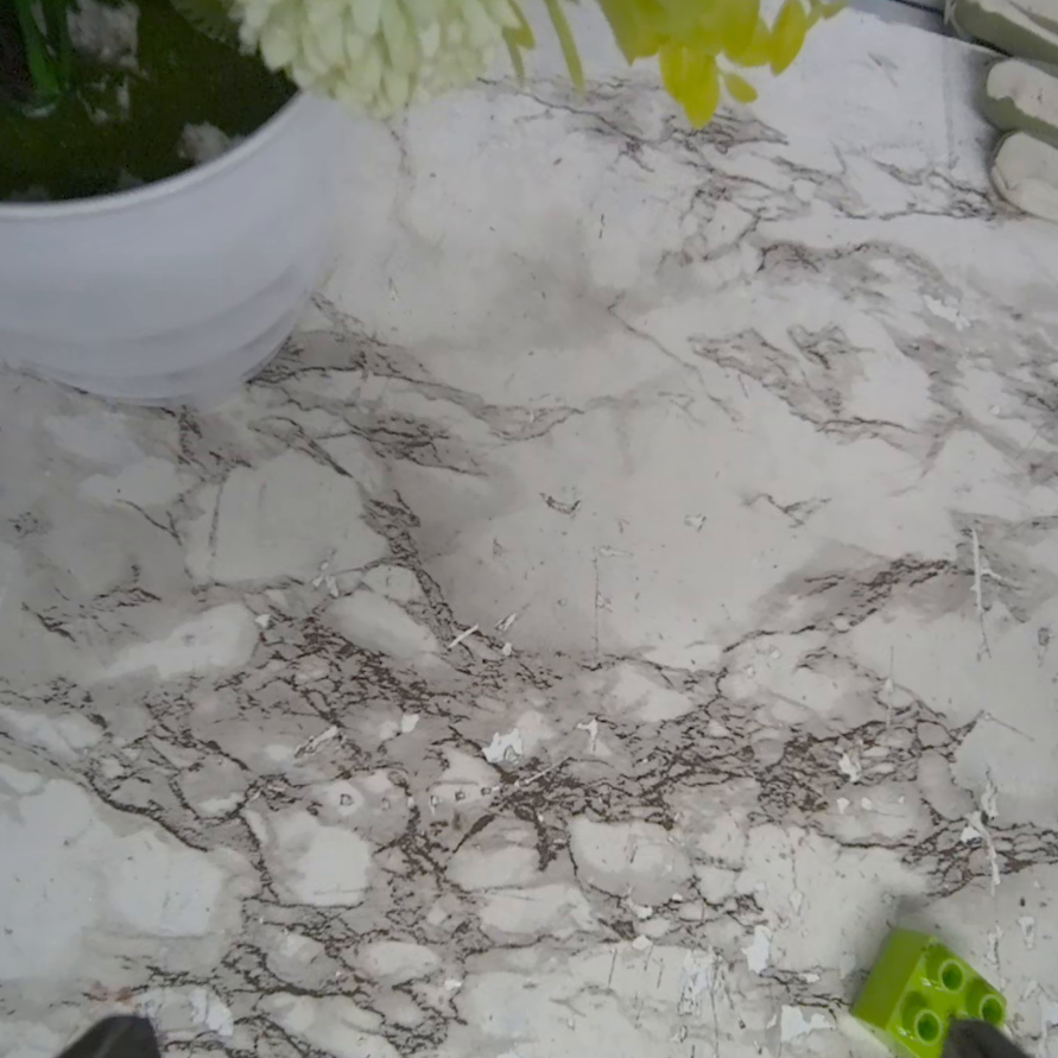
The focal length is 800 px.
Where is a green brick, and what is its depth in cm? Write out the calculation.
Pixel: (925, 994)
Edges: (890, 1048), (963, 958)
Apparent size = sqrt((963 - 890)^2 + (1048 - 958)^2) = 116 px
Real size: about 3.4 cm
Depth = focal length * real size / apparent size = 800 * 3.4 / 116 = 23.4 cm
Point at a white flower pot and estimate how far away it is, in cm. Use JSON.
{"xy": [75, 282], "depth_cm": 15.2}
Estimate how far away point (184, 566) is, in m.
0.238
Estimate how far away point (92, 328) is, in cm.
17.0
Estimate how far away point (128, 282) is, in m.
0.156
